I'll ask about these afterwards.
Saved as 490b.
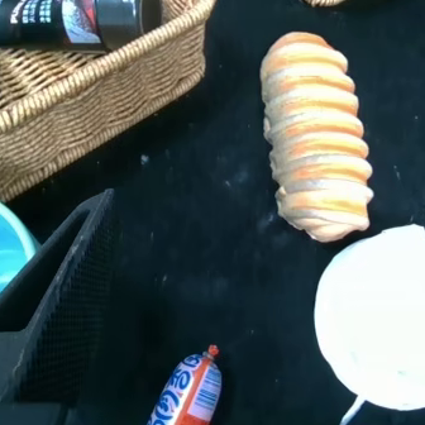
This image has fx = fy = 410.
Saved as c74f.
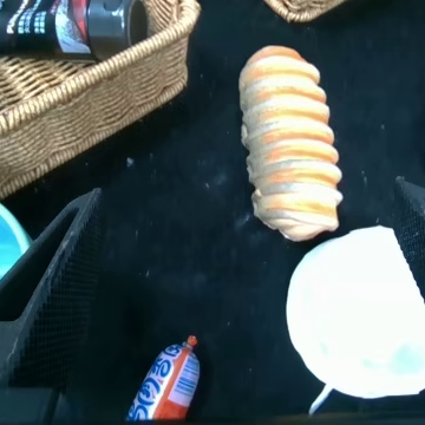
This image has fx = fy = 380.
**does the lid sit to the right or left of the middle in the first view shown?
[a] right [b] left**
[b] left

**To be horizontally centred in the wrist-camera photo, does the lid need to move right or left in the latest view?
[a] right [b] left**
[a] right

